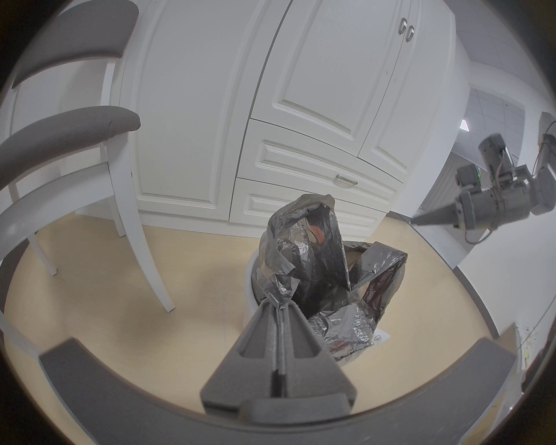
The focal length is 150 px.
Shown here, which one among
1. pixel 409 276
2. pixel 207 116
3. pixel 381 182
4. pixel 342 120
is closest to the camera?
pixel 207 116

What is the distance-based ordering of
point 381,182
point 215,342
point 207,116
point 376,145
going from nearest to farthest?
point 215,342, point 207,116, point 376,145, point 381,182

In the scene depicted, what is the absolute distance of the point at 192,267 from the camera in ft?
1.46

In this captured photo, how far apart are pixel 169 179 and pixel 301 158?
0.43 m

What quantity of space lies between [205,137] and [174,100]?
13.7 centimetres

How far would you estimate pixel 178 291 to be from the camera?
366 mm

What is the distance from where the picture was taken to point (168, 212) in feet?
1.56

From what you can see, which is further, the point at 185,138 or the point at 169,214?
the point at 169,214

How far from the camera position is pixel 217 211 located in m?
0.52

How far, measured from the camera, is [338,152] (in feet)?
1.52

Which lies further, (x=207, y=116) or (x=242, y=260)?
(x=242, y=260)

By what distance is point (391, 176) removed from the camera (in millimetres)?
573

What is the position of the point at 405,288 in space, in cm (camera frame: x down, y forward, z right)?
(38.2, 66.2, 74.3)

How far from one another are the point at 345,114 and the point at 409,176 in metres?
0.52

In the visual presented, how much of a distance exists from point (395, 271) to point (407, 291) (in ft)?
2.61

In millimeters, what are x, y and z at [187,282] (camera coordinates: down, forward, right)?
(183, 400, -276)

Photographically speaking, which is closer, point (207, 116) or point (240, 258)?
point (207, 116)

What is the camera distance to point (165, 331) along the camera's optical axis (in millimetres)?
267

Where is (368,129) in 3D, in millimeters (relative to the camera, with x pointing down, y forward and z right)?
(-328, 428, 322)

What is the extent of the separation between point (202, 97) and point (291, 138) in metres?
0.28

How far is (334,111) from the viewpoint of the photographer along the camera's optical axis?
37.9cm

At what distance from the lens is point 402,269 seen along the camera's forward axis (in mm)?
183

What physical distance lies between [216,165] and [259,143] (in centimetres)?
14.4
